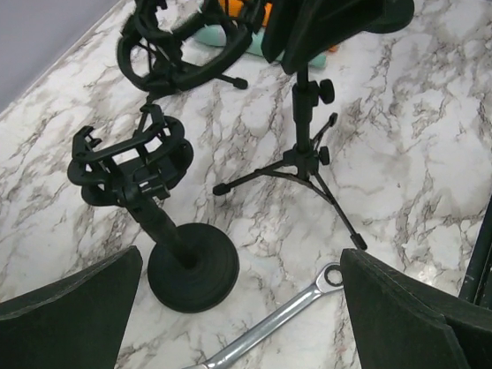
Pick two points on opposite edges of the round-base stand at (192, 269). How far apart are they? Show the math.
True span ≈ 10.8 cm
Endpoints: (157, 298), (229, 240)
Span in pixels = √((229 - 157)² + (298 - 240)²) = 92 px
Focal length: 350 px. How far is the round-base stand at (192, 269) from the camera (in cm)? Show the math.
Distance = focal length × true span / span in pixels = 350 × 10.8 / 92 = 41.1 cm
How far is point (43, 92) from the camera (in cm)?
57.5
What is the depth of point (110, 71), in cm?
58.3
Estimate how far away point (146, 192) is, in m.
0.265
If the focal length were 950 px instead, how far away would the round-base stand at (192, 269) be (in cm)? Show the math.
Distance = focal length × true span / span in pixels = 950 × 10.8 / 92 = 111.5 cm
